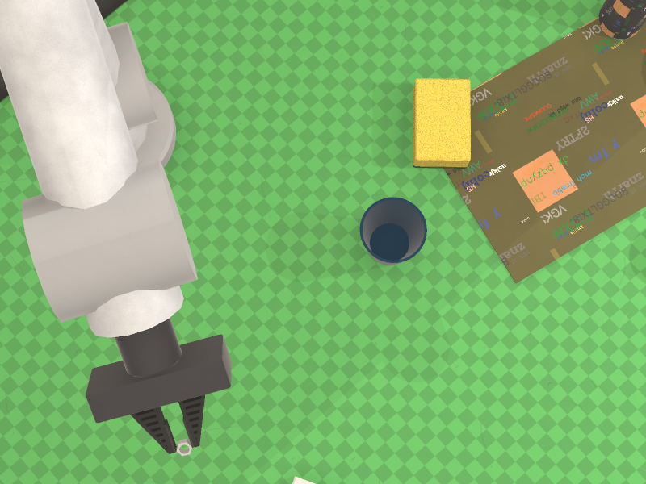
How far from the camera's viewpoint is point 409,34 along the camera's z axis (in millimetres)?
1484

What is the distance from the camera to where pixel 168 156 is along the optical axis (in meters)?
1.438

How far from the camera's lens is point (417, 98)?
4.674 ft

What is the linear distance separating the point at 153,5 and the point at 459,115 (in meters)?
0.397

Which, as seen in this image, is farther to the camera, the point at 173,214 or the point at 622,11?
the point at 622,11

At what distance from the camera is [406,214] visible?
1.391 metres

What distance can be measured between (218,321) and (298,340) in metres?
0.095

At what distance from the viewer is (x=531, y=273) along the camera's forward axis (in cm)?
142.5

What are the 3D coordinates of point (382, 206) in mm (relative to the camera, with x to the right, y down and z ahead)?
(67, -40, 1379)

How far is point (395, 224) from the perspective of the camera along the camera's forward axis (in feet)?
4.705

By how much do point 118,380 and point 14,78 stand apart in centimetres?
27.2

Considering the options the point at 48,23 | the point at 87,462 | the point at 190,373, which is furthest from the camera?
the point at 87,462

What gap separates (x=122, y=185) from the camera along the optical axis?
98.9cm

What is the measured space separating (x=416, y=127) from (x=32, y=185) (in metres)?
0.456

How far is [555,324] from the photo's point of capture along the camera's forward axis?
4.646 ft

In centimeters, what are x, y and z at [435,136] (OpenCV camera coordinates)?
(13.0, -12.2, 141.6)

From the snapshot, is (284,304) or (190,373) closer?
(190,373)
